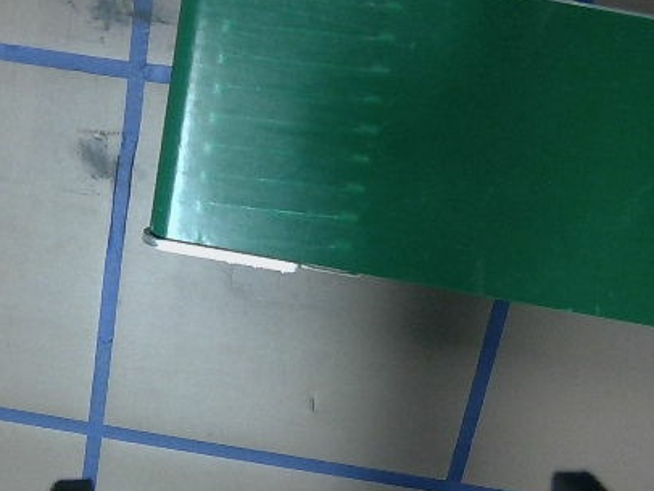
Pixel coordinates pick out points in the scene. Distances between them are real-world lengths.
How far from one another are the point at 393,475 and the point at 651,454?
0.169 meters

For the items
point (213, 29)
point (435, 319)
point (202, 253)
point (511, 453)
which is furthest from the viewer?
point (511, 453)

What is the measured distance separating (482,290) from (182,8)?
0.210 m

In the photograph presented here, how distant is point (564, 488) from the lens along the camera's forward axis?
0.473 feet

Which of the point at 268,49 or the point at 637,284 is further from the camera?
the point at 637,284

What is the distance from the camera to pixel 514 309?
47.9cm

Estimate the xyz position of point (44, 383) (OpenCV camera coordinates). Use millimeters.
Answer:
(-186, 92, 481)

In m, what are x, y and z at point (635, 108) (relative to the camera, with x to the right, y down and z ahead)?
(0.151, -0.067, 0.376)

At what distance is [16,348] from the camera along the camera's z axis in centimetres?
47.3

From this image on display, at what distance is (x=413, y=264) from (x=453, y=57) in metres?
0.107

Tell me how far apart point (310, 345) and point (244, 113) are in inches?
6.88

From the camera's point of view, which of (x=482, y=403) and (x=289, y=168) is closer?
(x=289, y=168)

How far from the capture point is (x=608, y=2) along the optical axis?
0.426m

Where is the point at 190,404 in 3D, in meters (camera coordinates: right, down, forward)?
(-0.090, 0.105, 0.490)

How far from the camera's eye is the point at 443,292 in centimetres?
47.4

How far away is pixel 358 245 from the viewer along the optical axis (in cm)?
38.9

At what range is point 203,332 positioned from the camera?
475mm

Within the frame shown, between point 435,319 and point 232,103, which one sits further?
point 435,319

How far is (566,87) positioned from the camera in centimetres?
37.2

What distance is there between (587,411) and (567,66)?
0.241m

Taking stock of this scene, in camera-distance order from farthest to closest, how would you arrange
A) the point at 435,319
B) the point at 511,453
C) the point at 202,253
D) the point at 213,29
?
the point at 511,453 → the point at 435,319 → the point at 202,253 → the point at 213,29

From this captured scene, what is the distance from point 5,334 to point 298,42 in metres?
0.273

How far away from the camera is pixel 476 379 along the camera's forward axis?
0.492m
